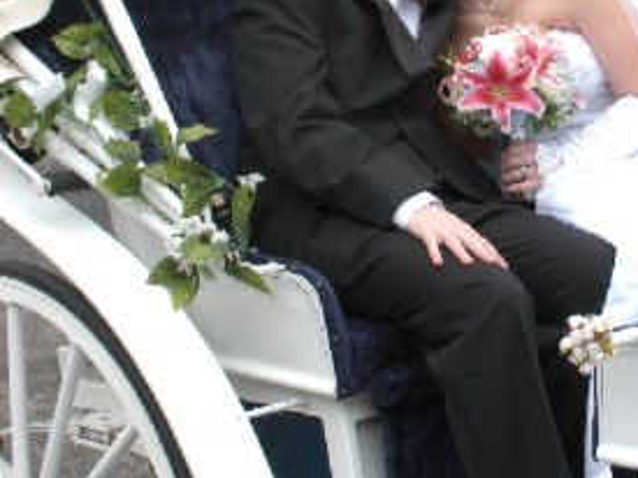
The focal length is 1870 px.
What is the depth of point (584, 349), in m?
2.70
